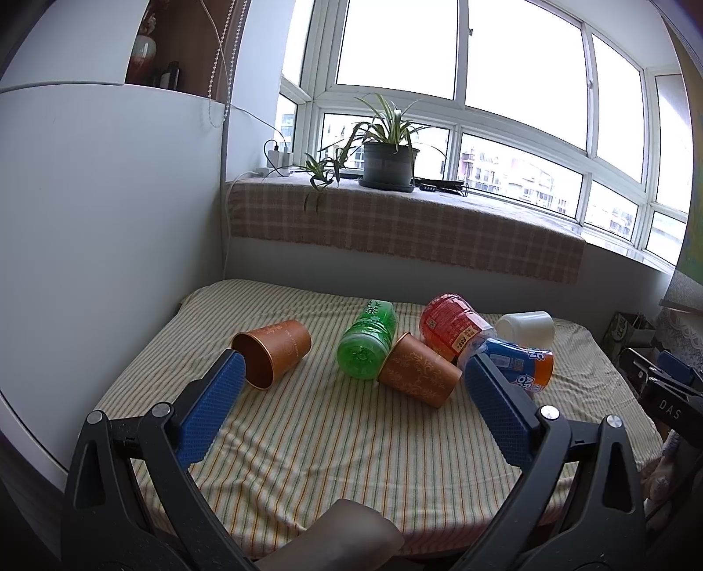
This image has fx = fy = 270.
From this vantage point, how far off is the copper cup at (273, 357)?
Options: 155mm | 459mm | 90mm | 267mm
267mm
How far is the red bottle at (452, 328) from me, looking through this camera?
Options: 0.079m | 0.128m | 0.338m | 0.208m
0.338m
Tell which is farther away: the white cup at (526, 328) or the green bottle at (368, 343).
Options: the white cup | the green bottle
the white cup
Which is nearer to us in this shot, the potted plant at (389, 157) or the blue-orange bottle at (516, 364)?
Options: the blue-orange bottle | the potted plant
the blue-orange bottle
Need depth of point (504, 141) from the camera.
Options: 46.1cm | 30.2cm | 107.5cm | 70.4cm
107.5cm
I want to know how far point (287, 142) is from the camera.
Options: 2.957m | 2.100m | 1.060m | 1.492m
1.060m
